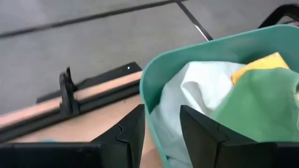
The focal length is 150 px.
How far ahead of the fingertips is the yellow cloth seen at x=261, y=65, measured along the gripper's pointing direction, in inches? 4 inches
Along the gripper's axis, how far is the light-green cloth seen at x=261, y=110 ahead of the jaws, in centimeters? 5 centimeters
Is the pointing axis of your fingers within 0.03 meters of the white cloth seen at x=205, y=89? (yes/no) no
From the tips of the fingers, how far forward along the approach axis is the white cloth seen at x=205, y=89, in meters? 0.07 meters
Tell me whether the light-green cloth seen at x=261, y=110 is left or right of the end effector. right
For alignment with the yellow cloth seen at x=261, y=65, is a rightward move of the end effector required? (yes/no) yes
